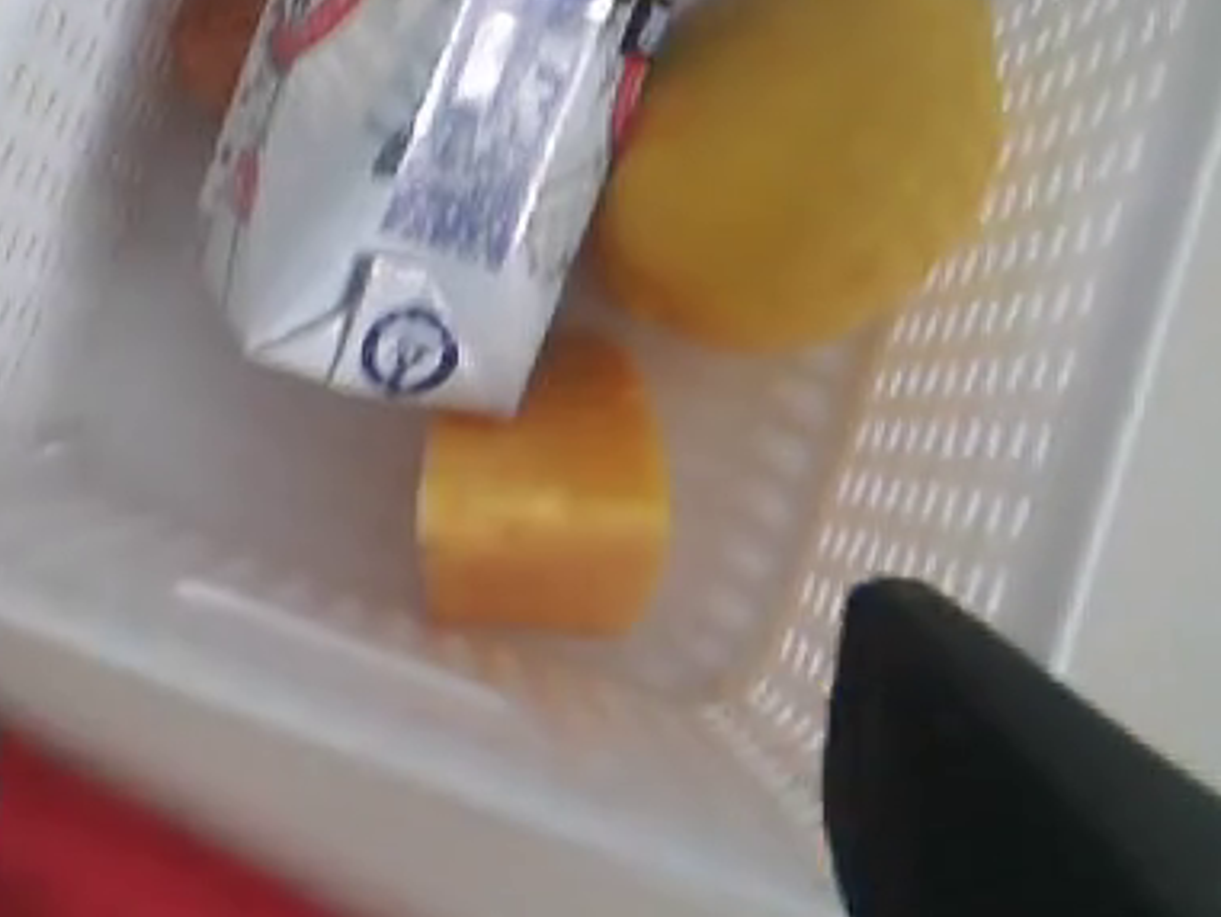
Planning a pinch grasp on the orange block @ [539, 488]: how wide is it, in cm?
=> 3.3 centimetres.
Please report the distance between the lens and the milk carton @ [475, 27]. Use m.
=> 0.207 metres.
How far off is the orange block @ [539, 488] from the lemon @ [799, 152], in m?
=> 0.060 metres.
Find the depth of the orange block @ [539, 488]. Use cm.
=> 21.3 centimetres.
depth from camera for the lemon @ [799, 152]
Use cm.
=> 22.3 centimetres.
